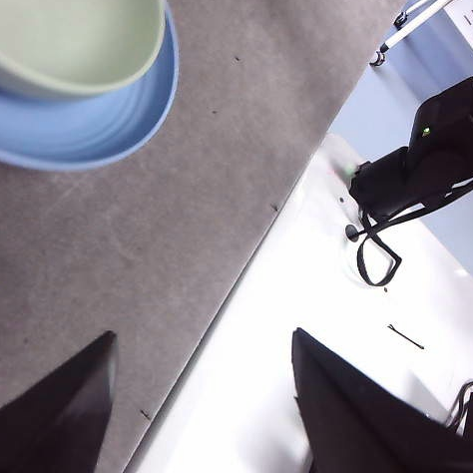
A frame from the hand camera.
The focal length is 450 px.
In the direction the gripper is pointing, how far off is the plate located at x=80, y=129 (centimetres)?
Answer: 23.3 centimetres forward.
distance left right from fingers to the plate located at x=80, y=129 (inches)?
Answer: My estimate is 3.7 inches left.
